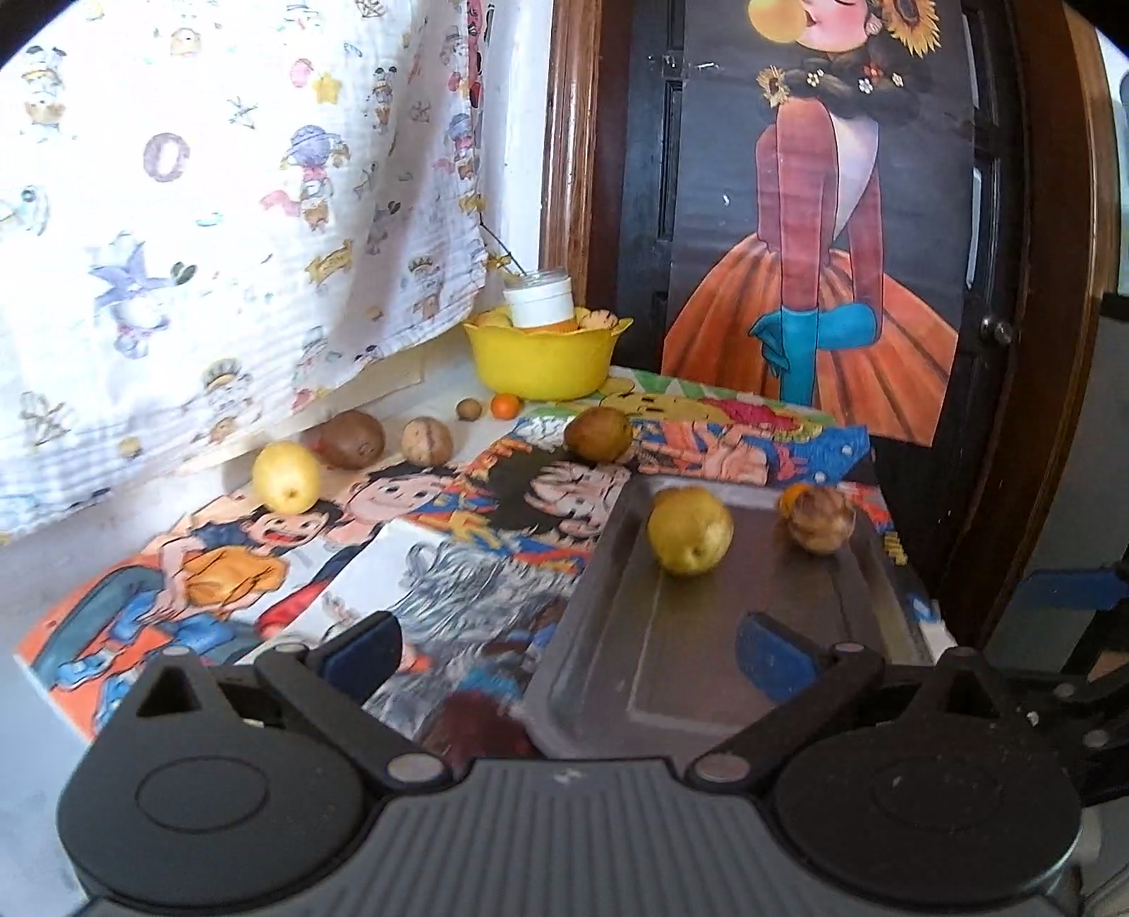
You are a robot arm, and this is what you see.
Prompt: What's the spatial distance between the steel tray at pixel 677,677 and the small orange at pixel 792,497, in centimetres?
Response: 20.1 cm

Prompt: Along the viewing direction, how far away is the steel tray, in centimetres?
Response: 24.8 cm

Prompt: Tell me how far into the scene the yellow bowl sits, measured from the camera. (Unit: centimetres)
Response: 59.3 cm

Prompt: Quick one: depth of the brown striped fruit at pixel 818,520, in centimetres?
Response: 33.4 cm

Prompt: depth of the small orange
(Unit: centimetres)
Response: 38.3 cm

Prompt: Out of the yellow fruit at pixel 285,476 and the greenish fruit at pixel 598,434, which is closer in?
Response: The yellow fruit

